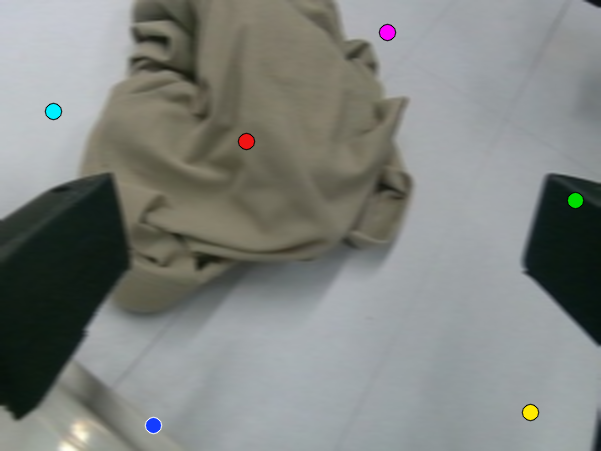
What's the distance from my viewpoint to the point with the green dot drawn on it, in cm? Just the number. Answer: 7.6
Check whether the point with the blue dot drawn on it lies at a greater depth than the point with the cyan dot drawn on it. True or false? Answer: false
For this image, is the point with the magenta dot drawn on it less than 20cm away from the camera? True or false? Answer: false
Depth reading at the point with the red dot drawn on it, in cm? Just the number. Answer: 18.2
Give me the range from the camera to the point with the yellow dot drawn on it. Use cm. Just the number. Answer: 20.3
